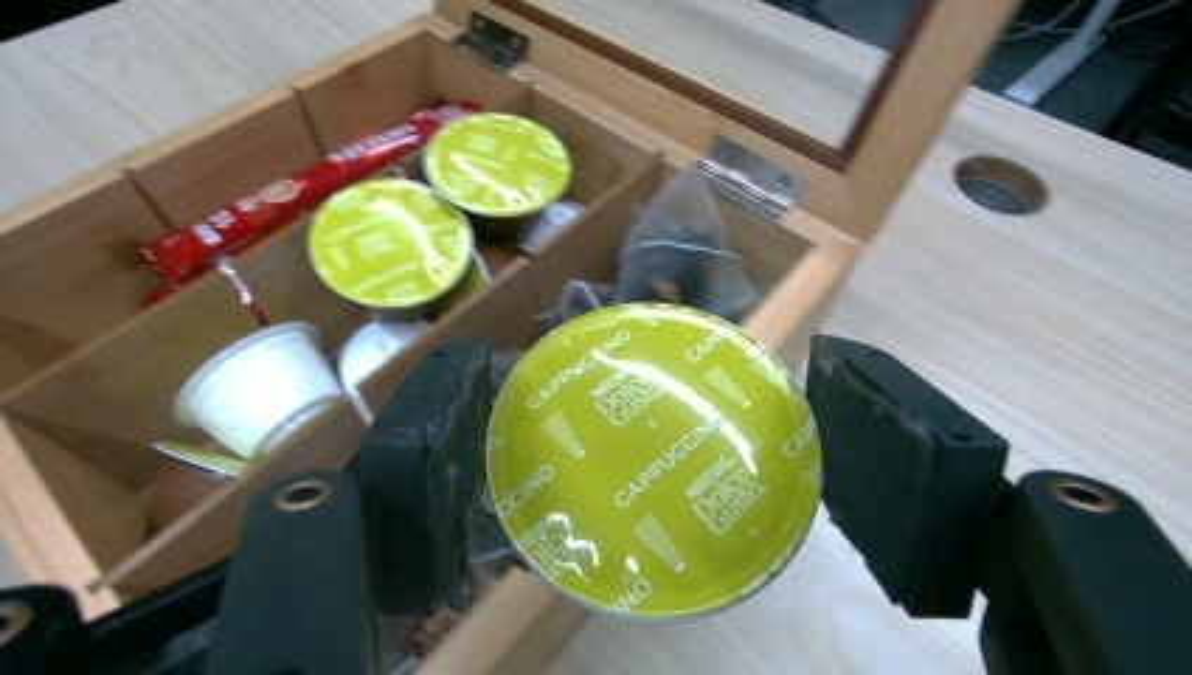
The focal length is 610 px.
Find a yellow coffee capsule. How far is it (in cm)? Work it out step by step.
Location: (656, 437)
Endpoints: (487, 461), (819, 461)
Size in the image = 819 - 487 = 332 px
Real size ~ 4.8 cm
Depth = focal length * real size / size in the image = 610 * 4.8 / 332 = 8.8 cm
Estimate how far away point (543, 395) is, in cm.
9.1
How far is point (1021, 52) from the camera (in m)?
1.580
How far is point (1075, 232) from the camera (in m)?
0.317
